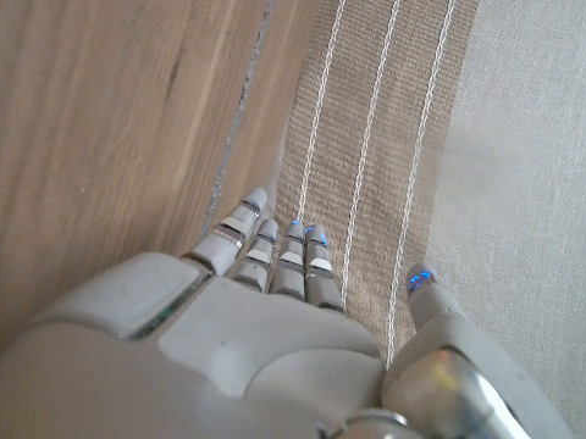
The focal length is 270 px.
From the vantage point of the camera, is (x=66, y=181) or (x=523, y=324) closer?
(x=66, y=181)

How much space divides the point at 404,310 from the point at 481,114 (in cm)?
39.3

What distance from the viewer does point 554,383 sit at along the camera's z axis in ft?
1.654

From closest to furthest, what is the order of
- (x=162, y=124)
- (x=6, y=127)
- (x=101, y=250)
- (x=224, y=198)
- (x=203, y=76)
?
(x=6, y=127)
(x=101, y=250)
(x=162, y=124)
(x=203, y=76)
(x=224, y=198)

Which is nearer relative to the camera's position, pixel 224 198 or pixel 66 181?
pixel 66 181

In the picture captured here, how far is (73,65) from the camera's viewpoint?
0.361 feet

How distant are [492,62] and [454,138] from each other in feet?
0.511

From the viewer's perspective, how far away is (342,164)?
0.541m

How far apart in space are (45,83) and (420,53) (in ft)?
1.985

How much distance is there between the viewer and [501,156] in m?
0.518

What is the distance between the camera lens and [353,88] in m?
0.541

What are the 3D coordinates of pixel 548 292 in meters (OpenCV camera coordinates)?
(0.516, 0.135, 0.508)

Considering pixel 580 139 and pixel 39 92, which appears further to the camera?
pixel 580 139

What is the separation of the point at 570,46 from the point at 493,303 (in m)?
0.492

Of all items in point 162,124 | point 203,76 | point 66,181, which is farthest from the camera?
point 203,76

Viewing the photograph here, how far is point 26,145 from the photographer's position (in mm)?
102

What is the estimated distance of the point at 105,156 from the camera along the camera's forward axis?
136 mm

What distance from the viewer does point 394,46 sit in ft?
1.758

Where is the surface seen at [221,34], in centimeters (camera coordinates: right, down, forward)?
(-5.1, -12.5, 21.0)

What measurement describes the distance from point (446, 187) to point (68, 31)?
570mm

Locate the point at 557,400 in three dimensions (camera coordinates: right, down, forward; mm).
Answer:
(537, 340, 503)

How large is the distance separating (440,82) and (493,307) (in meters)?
0.431

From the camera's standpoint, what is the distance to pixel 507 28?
519 mm
